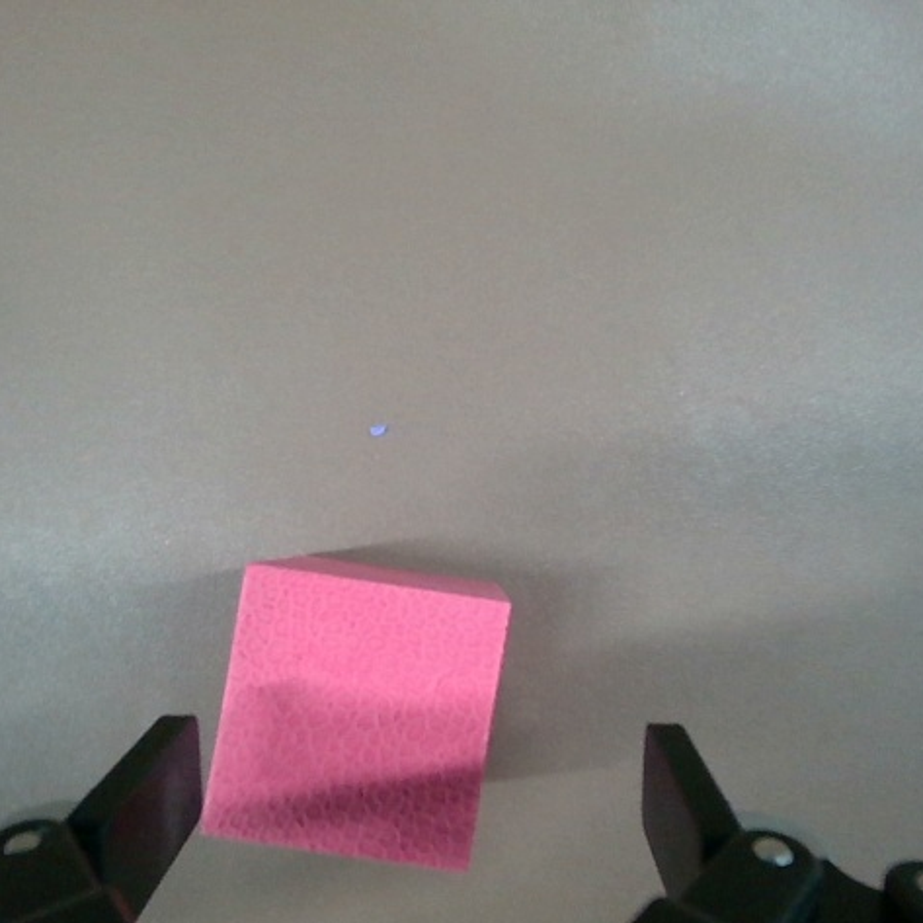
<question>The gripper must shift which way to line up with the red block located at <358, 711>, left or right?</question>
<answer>Left.</answer>
